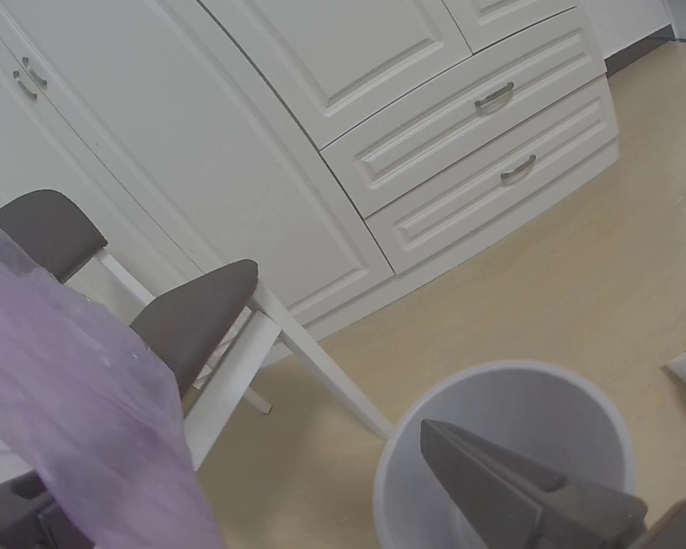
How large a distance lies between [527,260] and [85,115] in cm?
108.0

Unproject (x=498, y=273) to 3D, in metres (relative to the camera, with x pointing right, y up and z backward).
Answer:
(0.382, 0.005, -0.680)

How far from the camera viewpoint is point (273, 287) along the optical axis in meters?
0.725

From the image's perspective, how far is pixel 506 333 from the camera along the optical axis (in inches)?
21.85

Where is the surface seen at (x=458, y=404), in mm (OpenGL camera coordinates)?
(134, -142, -302)

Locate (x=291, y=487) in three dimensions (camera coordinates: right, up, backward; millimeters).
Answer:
(-90, -448, -510)

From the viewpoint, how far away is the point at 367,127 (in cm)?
56.0

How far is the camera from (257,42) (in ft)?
1.463

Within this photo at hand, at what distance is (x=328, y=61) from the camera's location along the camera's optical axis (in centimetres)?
48.9

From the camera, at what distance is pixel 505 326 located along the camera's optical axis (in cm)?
56.8

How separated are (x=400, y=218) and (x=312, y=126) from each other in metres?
0.287

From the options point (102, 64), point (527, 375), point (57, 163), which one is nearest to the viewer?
point (527, 375)

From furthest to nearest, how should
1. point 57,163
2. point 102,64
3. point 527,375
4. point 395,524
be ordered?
point 57,163
point 102,64
point 527,375
point 395,524

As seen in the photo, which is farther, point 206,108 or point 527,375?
point 206,108

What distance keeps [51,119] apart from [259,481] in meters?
0.998

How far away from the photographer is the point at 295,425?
645 mm

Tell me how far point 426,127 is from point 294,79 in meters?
0.286

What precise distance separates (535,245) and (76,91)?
1138 millimetres

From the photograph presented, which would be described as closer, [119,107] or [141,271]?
[119,107]

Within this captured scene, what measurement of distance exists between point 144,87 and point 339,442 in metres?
0.851

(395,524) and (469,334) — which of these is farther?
(469,334)

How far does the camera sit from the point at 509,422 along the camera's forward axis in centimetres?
31.6

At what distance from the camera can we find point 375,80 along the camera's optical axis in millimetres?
520
